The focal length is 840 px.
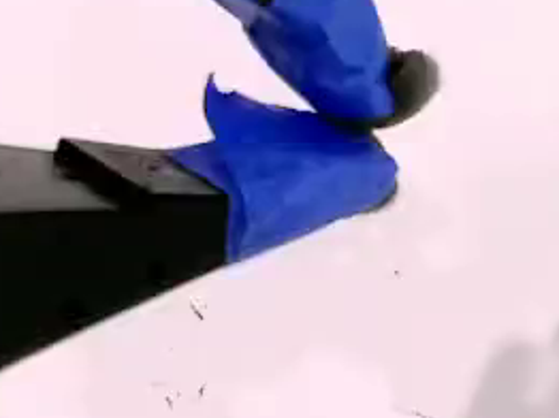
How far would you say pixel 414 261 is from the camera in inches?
7.73

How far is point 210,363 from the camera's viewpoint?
0.789 feet

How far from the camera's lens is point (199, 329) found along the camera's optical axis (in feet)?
0.808

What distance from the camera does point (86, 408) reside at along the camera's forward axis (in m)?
0.275

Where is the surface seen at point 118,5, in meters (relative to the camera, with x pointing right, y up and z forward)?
(-0.053, 0.069, 0.298)

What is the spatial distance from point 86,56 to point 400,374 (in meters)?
0.173

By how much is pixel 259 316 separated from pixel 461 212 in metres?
0.068

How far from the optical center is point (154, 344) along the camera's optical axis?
0.259m

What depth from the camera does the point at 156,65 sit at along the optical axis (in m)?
0.274

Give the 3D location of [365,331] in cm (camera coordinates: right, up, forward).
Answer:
(2.1, -3.0, 20.3)

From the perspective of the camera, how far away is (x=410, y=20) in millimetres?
213

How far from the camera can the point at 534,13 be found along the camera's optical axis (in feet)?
0.607

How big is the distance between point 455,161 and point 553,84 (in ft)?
0.096

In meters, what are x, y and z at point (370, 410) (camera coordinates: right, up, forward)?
(0.021, -0.047, 0.197)

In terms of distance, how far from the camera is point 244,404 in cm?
22.8
